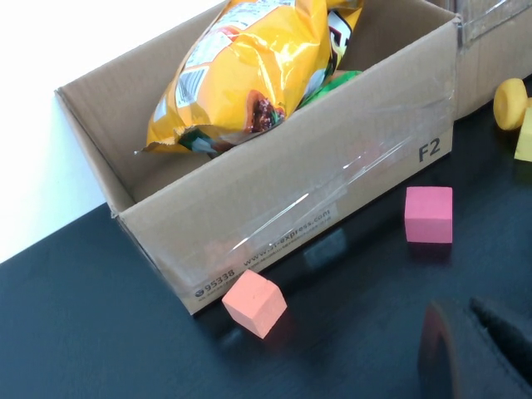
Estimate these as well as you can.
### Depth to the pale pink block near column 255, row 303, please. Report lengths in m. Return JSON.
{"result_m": 0.415}

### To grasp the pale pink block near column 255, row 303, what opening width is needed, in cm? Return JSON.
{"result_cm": 4.9}

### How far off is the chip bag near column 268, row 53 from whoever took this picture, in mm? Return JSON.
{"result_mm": 348}

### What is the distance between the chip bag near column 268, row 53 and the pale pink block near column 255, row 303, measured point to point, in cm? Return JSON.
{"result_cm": 19.8}

